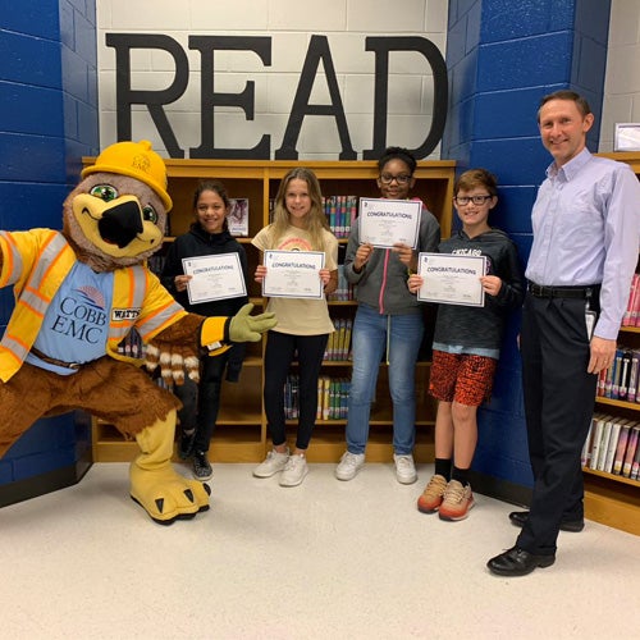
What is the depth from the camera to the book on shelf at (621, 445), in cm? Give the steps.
Edge pixels: (627, 423), (616, 474)
Real size across the line of sight ≈ 23.1 cm
Size in the image = sqrt((627 - 616)^2 + (474 - 423)^2) = 52 px
Focal length ≈ 590 px
Distance = focal length * real size / size in the image = 590 * 23.1 / 52 = 262.1 cm
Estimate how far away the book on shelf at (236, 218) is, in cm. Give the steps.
Edge pixels: (238, 198), (238, 237)
Real size across the line of sight ≈ 20.9 cm
Size in the image = 237 - 198 = 39 px
Distance = focal length * real size / size in the image = 590 * 20.9 / 39 = 316.2 cm
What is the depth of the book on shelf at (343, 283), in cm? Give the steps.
Edge pixels: (340, 264), (340, 301)
Real size across the line of sight ≈ 19.8 cm
Size in the image = 301 - 264 = 37 px
Distance = focal length * real size / size in the image = 590 * 19.8 / 37 = 315.7 cm
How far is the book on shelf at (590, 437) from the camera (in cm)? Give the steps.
Edge pixels: (599, 415), (583, 468)
Real size across the line of sight ≈ 24.7 cm
Size in the image = sqrt((599 - 583)^2 + (468 - 415)^2) = 55 px
Distance = focal length * real size / size in the image = 590 * 24.7 / 55 = 265.0 cm
